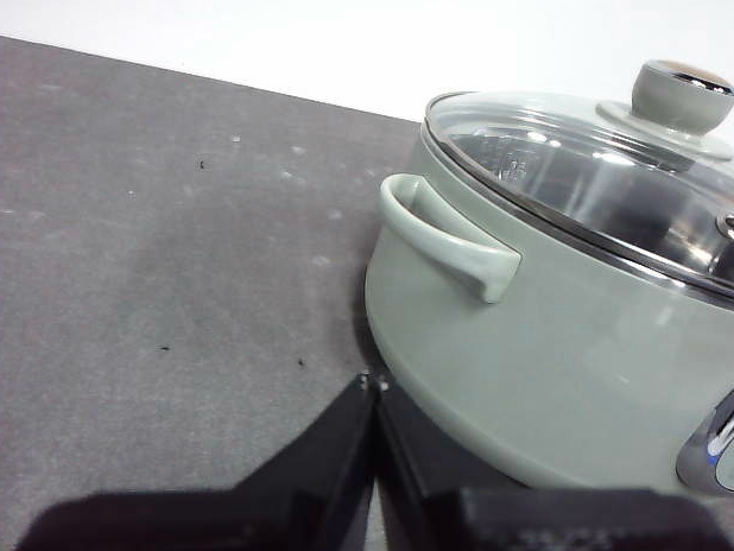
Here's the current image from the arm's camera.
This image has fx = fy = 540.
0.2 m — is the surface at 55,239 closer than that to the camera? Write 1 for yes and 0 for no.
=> 0
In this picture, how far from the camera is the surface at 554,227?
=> 0.208 m.
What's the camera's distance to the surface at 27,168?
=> 0.411 m.
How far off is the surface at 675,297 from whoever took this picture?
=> 0.196 m.
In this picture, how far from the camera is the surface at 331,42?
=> 0.724 m.
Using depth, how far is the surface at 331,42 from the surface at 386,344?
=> 0.559 m.
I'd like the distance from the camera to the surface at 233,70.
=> 0.715 m.
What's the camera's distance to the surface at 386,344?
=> 0.292 m.
